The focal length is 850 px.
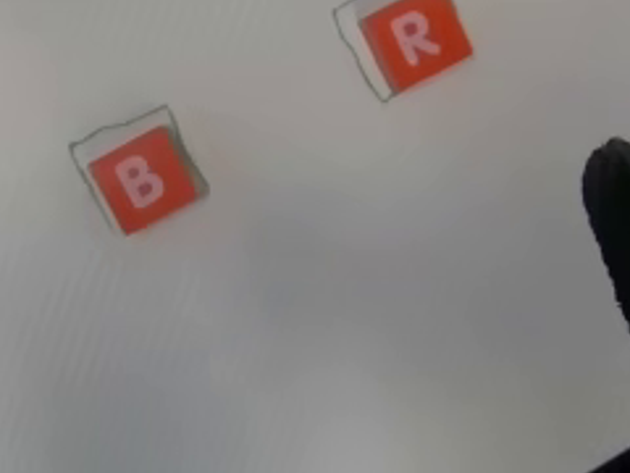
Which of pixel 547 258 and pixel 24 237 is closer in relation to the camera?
pixel 24 237

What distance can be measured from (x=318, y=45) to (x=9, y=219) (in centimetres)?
13.2

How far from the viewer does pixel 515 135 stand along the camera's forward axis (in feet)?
1.083

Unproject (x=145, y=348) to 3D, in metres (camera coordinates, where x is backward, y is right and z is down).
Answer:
(-0.318, -0.064, 0.042)

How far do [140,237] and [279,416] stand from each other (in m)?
0.087

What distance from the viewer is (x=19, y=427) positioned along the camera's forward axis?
0.314 metres

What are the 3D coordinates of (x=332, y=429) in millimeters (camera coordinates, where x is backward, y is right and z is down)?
(-333, 5, 74)

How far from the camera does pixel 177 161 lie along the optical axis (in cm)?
29.9

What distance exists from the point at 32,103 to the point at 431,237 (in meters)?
0.157

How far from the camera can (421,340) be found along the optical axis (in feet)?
1.096

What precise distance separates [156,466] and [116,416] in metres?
0.025

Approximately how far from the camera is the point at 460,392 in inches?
13.35

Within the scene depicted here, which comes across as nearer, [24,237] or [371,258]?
[24,237]

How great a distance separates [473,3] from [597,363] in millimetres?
145

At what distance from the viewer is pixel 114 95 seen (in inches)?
11.96

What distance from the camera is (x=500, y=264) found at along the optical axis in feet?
1.100

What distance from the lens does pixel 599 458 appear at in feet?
1.152

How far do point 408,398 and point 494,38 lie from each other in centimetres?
14.0

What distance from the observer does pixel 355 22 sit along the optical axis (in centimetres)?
31.5

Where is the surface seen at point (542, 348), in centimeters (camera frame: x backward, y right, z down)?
(-34.2, 8.5, 4.2)
